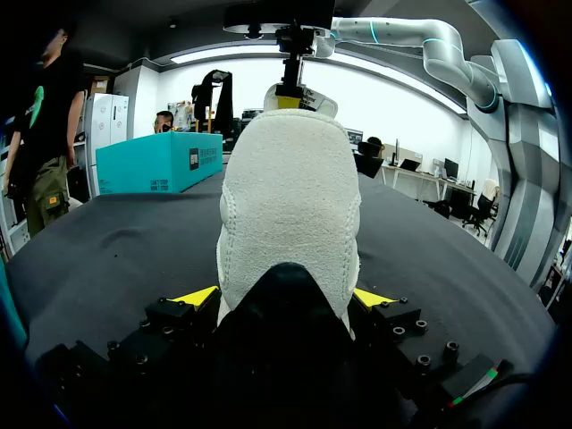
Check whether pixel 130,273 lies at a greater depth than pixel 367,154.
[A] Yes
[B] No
[B] No
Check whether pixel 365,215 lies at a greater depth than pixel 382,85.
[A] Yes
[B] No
[B] No
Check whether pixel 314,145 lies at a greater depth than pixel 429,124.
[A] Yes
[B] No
[B] No
